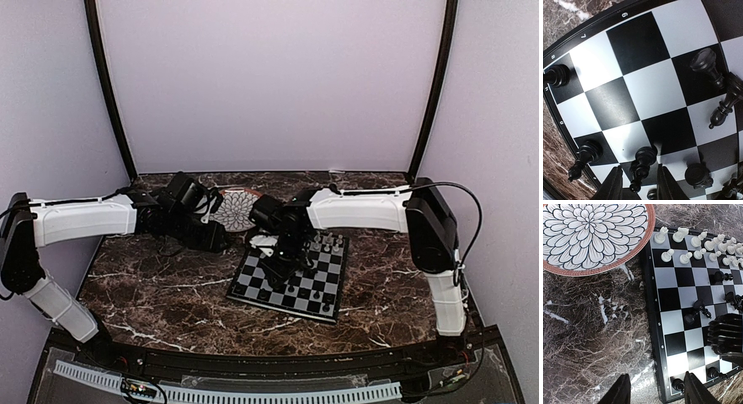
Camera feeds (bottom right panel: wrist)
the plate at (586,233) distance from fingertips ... 0.215 meters.
